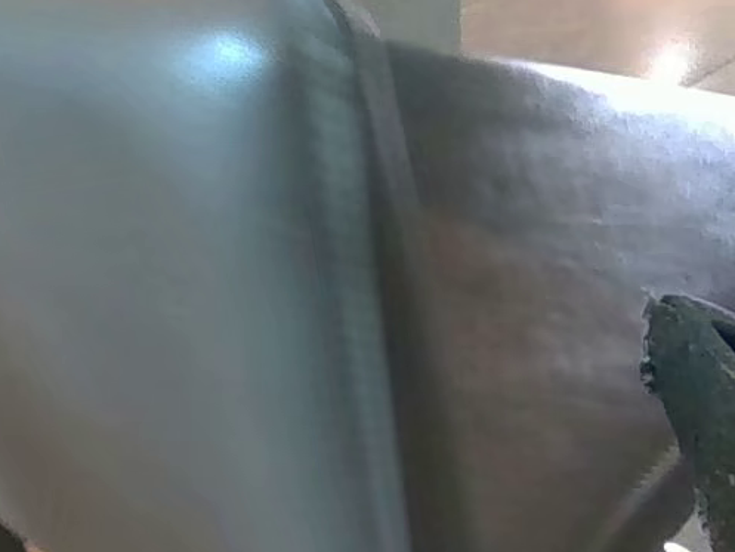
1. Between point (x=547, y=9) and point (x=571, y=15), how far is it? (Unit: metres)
About 0.069 metres
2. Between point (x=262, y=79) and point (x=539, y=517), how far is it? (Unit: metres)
About 0.220 metres
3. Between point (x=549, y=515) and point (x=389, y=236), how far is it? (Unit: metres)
About 0.189 metres
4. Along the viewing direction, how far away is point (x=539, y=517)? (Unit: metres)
About 0.310 metres
